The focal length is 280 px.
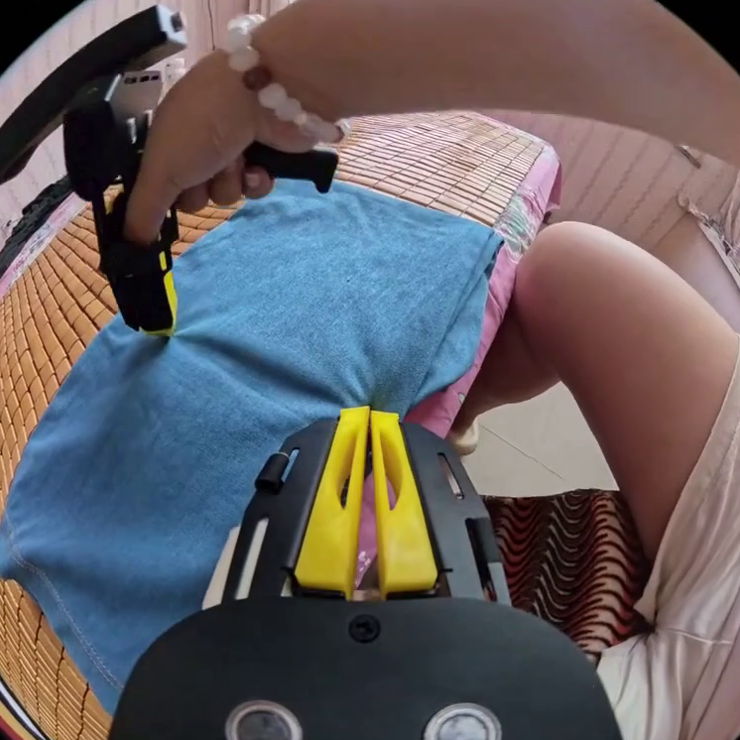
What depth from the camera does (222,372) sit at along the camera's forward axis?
18.0 centimetres

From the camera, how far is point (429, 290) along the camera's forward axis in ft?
0.776

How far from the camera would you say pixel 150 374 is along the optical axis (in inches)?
6.77

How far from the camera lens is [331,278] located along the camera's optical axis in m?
0.240

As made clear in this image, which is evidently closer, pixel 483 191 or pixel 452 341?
pixel 452 341

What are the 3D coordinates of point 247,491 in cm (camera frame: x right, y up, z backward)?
(-7.2, -6.8, -14.3)

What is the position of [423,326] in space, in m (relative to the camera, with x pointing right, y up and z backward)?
(0.041, 0.034, -0.216)

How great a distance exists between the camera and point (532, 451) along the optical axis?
74.4cm

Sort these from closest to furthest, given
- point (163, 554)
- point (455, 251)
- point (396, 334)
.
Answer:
point (163, 554) → point (396, 334) → point (455, 251)

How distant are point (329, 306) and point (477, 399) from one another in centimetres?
38.2

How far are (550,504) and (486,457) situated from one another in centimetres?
50.7

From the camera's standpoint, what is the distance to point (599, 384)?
0.705 feet

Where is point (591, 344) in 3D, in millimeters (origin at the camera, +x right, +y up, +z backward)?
(211, 31, -220)

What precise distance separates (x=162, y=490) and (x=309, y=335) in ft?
0.479

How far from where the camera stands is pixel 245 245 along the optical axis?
0.853 feet

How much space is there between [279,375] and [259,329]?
0.041 m

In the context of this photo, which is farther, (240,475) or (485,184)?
(485,184)

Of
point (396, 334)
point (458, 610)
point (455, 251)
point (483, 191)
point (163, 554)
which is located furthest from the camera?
point (483, 191)

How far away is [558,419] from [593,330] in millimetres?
759

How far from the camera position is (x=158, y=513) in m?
0.129

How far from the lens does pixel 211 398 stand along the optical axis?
16.9 centimetres

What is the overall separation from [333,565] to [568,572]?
26.5 centimetres

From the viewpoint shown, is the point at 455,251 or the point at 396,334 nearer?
the point at 396,334
